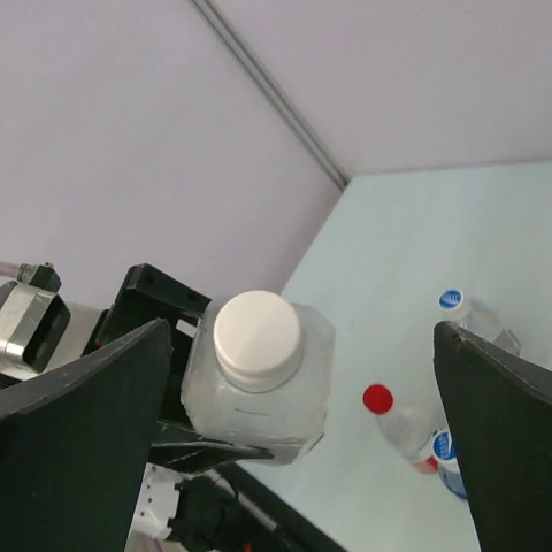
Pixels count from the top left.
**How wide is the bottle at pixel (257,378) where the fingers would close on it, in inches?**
3.0 inches

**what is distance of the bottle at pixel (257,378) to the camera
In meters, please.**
0.197 meters

